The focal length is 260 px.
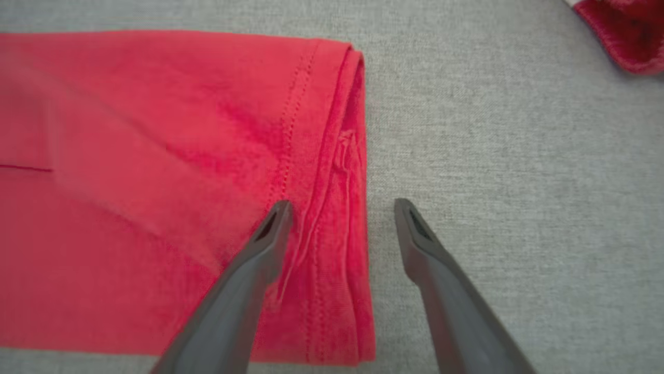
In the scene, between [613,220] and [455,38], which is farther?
[455,38]

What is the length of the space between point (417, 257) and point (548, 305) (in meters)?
0.067

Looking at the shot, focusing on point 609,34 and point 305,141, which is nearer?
point 305,141

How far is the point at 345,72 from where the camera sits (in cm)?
10.9

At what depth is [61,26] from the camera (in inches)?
5.27

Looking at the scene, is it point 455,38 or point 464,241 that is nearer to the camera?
point 464,241

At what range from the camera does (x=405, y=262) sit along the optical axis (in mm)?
85

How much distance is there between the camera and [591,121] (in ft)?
0.388

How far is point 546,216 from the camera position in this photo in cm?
10.6

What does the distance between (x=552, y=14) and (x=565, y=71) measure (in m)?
0.041

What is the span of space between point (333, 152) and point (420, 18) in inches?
3.72

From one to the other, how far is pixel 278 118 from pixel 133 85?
0.243ft

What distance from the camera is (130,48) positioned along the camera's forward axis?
0.118 meters

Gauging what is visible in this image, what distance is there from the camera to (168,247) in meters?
0.098

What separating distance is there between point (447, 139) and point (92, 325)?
165mm

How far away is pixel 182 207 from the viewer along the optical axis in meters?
0.100

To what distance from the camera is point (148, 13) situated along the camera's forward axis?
5.31 inches

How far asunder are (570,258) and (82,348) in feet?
0.653

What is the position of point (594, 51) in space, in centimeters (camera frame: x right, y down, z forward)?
(14.4, -7.3, 13.2)

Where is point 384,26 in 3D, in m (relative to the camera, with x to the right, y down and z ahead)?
(0.028, -0.082, 0.132)

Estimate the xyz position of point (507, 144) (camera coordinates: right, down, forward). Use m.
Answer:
(0.080, -0.018, 0.114)
